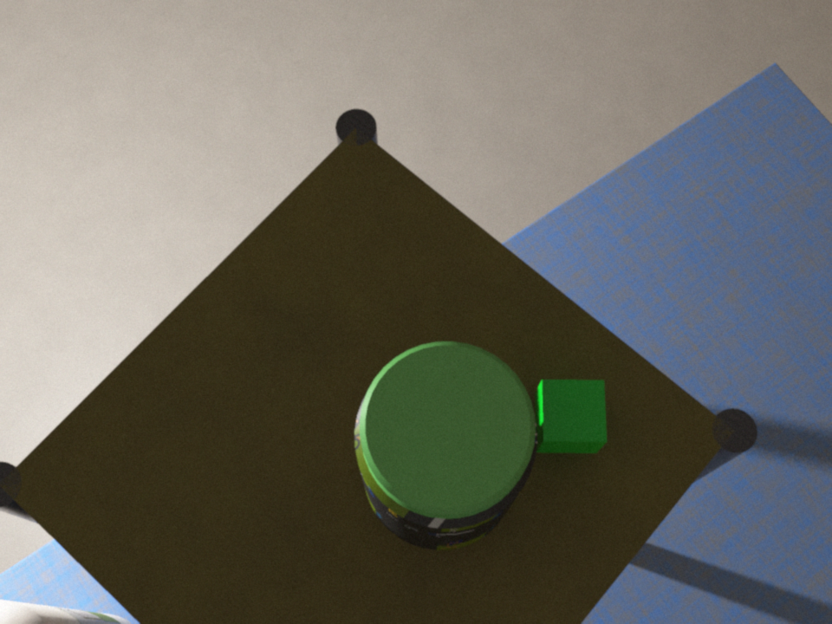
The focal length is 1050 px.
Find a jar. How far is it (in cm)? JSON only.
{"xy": [445, 444], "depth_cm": 35.8}
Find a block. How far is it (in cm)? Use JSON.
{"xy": [570, 416], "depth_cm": 44.3}
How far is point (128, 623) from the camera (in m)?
0.838
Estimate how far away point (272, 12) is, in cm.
176.3
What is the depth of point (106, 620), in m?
0.781
